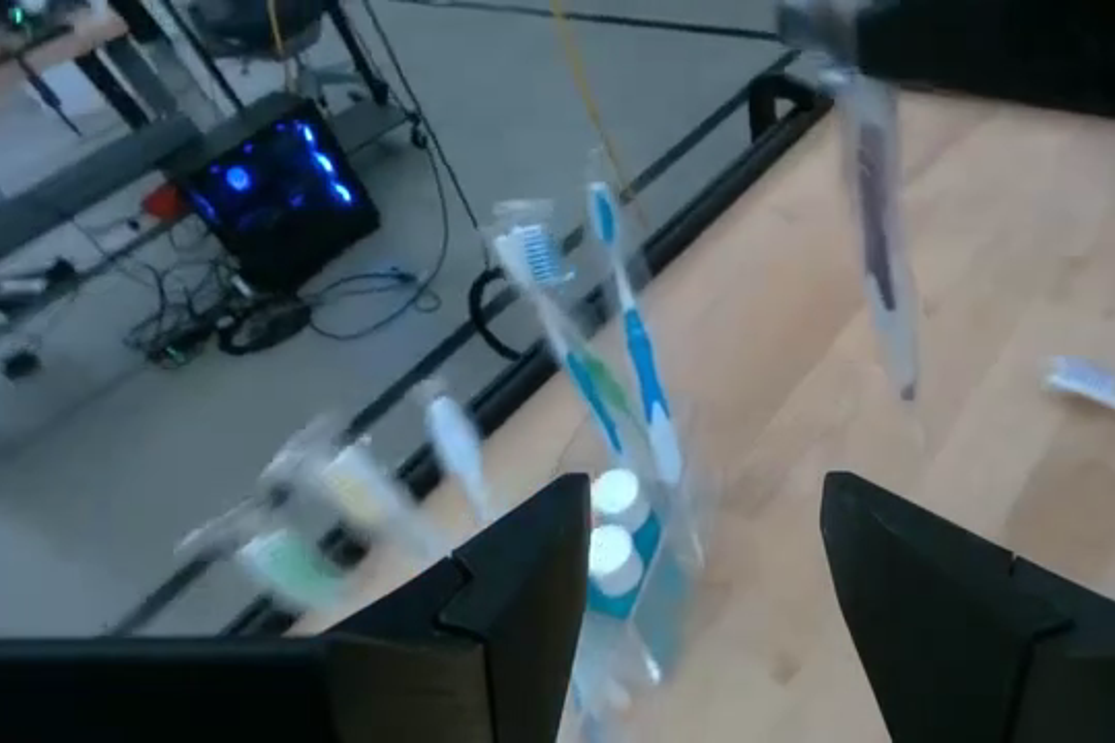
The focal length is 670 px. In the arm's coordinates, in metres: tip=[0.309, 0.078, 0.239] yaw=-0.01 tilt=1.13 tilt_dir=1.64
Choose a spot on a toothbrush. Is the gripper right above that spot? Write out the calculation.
Toothbrush: at (606, 223)
Where the gripper would land: below the picture
Error right in the picture: about -0.038 m
Error up in the picture: about 0.192 m
Picture right, in the arm's axes = (cos(yaw), sin(yaw)) = (cos(-0.01), sin(-0.01)) = (1.000, -0.010)
Picture up, in the arm's axes = (-sin(yaw), cos(yaw)) = (0.010, 1.000)
Move = error right * picture right + error up * picture up = -0.038 * (1.000, -0.010) + 0.192 * (0.010, 1.000) = (-0.036, 0.192) m
Goal = tip + move = (0.309, 0.078) + (-0.036, 0.192) = (0.273, 0.270) m
Length of the move = sqrt((-0.036)^2 + 0.192^2) = 0.195 m
Lined up (within 0.02 m)? 0.195 >= 0.02, so no
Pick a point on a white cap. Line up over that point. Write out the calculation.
White cap: at (616, 560)
Where the gripper would land: below the picture
Error right in the picture: about -0.048 m
Error up in the picture: about 0.075 m
Picture right, in the arm's axes = (cos(yaw), sin(yaw)) = (cos(-0.01), sin(-0.01)) = (1.000, -0.010)
Picture up, in the arm's axes = (-sin(yaw), cos(yaw)) = (0.010, 1.000)
Move = error right * picture right + error up * picture up = -0.048 * (1.000, -0.010) + 0.075 * (0.010, 1.000) = (-0.047, 0.075) m
Goal = tip + move = (0.309, 0.078) + (-0.047, 0.075) = (0.262, 0.153) m
Length of the move = sqrt((-0.047)^2 + 0.075^2) = 0.089 m
Already lined up (within 0.02 m)? 0.089 >= 0.02, so no
